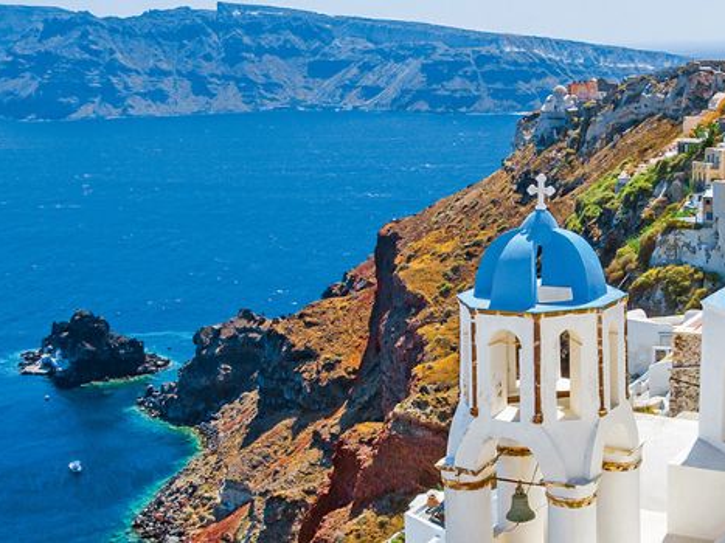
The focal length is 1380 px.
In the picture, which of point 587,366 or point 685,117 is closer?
point 587,366

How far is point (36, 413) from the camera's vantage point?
62492 millimetres

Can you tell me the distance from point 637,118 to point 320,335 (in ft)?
76.3

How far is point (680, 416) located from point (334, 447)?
2395cm

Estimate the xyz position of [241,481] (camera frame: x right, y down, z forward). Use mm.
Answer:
(-4185, 7333, 48418)

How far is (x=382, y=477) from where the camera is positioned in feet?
119

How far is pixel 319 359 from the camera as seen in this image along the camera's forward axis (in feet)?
189

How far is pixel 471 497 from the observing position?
14.2 meters

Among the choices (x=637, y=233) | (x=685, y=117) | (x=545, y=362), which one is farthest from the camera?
(x=685, y=117)

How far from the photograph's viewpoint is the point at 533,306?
13454 millimetres

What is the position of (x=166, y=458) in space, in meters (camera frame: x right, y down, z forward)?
(-7.91, 7.61, 56.73)

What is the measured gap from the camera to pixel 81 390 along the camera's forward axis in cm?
6623

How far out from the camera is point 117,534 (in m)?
48.2

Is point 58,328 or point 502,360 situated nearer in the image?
point 502,360

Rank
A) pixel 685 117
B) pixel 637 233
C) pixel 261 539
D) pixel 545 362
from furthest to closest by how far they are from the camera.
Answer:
pixel 685 117
pixel 637 233
pixel 261 539
pixel 545 362

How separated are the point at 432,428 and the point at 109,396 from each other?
110ft

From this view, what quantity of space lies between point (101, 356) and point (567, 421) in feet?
184

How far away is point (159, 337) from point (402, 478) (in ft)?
139

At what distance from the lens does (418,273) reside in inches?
2235

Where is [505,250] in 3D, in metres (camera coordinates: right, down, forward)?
(1.43, -0.21, 13.72)

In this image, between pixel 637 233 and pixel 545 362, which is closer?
pixel 545 362

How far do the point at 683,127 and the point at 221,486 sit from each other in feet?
95.7

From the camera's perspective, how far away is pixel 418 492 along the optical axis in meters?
35.3
